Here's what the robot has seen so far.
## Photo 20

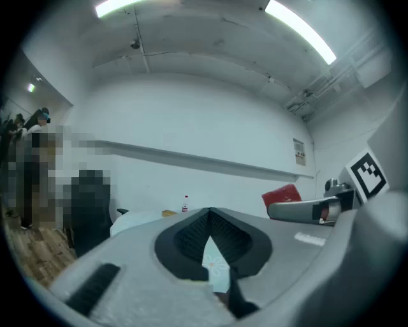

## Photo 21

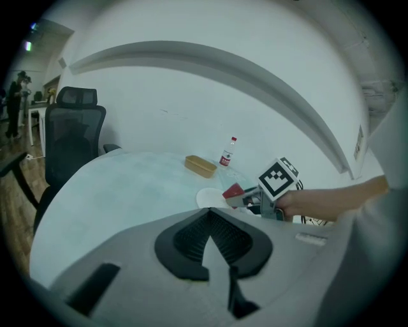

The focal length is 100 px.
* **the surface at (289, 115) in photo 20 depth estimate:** 1.74 m
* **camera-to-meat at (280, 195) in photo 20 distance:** 0.13 m
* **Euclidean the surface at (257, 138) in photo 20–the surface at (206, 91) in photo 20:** 1.19 m
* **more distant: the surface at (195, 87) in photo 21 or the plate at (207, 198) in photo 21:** the surface at (195, 87) in photo 21
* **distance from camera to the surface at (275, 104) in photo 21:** 0.61 m
